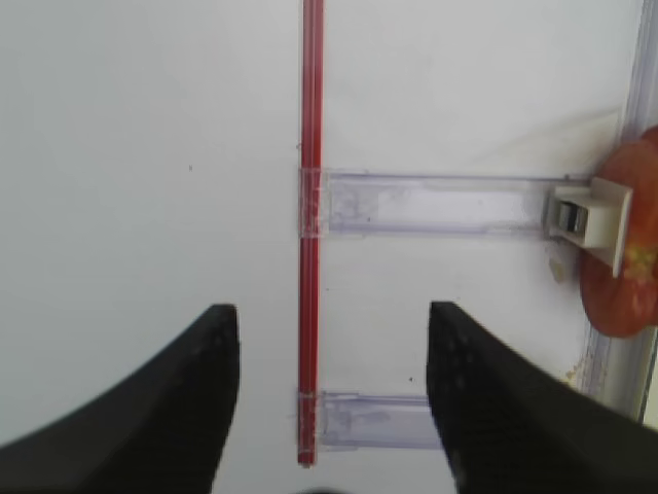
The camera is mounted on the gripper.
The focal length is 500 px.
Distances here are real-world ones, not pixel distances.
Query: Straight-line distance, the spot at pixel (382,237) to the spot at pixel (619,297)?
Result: 116 millimetres
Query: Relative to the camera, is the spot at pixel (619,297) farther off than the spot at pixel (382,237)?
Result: No
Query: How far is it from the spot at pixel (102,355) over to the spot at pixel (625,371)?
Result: 310 millimetres
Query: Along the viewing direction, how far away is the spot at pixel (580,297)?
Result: 286 millimetres
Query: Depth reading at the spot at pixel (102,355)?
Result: 307 millimetres
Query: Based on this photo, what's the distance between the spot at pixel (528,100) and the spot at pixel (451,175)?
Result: 53 millimetres
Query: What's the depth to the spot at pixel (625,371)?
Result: 296 millimetres
